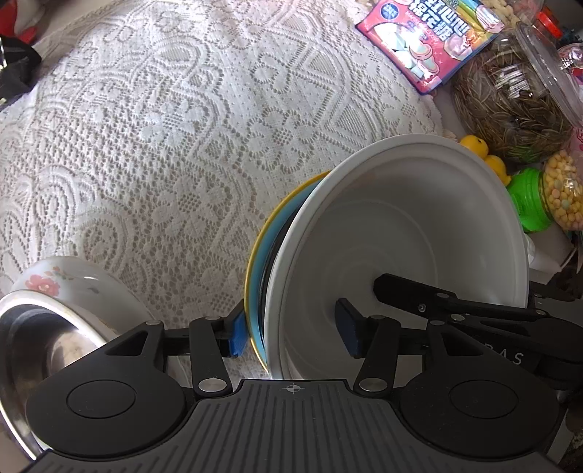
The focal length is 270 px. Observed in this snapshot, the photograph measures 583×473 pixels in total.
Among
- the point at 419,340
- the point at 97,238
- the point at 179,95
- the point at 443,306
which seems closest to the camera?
the point at 419,340

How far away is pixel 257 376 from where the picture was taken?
19.4 cm

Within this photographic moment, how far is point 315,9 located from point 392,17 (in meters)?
0.095

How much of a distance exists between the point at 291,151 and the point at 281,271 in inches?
5.94

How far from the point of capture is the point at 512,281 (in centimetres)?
11.0

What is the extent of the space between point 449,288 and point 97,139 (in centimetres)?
30.8

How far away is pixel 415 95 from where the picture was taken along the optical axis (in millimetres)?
242

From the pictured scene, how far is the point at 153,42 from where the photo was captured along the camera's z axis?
0.206m

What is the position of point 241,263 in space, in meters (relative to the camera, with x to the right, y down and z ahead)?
(-0.039, 0.018, 0.202)

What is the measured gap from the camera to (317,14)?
0.242 meters

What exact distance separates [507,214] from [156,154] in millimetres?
247

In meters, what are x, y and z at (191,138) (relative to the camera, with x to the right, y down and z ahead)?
(-0.084, -0.085, 0.205)

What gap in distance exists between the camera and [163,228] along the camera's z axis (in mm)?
194

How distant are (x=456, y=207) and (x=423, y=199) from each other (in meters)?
0.020

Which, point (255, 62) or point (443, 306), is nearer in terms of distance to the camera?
point (443, 306)

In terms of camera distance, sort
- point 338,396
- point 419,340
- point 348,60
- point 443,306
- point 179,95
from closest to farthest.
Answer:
point 338,396
point 419,340
point 443,306
point 179,95
point 348,60

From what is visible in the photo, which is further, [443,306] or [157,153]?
[157,153]

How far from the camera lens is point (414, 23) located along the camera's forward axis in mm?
203

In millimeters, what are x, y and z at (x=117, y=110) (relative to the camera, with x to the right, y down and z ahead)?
(-163, -122, 195)

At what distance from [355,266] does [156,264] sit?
145mm

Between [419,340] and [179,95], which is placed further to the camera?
[179,95]

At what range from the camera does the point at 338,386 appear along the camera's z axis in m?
0.062

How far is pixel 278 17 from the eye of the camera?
0.234 meters
